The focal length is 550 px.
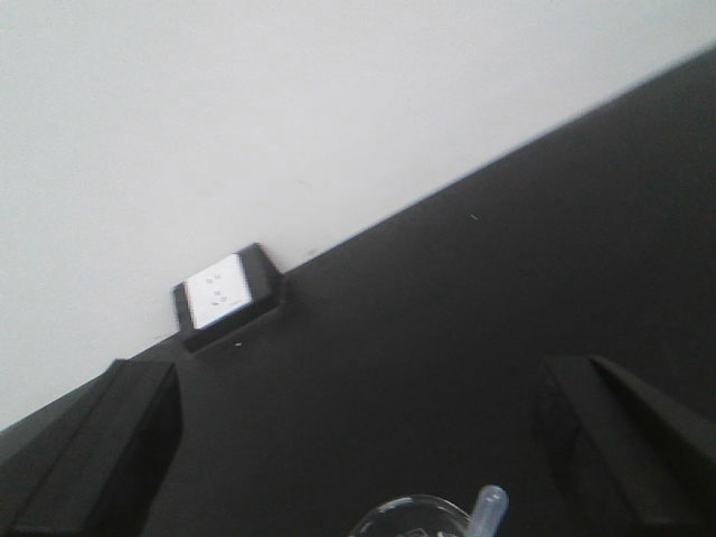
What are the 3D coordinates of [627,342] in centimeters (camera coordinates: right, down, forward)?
(20.0, 6.7, 41.2)

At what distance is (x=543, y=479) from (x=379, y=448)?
0.137 metres

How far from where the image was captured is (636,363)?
394 mm

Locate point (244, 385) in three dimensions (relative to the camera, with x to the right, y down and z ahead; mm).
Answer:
(-129, 151, 629)

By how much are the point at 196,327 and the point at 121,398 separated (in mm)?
685

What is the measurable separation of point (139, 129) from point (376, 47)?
12.75 inches

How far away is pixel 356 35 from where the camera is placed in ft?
2.302

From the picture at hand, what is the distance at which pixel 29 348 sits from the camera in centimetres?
82.8

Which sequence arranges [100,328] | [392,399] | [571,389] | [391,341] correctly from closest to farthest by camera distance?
[571,389] → [392,399] → [391,341] → [100,328]

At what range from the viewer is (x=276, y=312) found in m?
0.736

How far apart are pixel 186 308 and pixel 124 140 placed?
0.792 feet

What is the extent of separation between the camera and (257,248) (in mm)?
801

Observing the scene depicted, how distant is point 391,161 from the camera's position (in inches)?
30.71

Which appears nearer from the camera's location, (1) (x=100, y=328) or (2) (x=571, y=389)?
(2) (x=571, y=389)

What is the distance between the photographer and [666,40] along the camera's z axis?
757 millimetres

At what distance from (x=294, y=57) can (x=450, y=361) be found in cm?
43.8

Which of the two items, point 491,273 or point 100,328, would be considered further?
point 100,328

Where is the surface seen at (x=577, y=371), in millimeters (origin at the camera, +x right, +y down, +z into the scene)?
(42, 23, 107)

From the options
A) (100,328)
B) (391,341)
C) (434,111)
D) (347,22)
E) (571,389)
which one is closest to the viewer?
(571,389)

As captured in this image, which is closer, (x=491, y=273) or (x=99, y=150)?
(x=491, y=273)

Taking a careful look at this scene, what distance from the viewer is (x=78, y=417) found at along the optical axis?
96 mm

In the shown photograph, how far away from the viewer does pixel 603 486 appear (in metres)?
0.085

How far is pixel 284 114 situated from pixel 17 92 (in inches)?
12.79
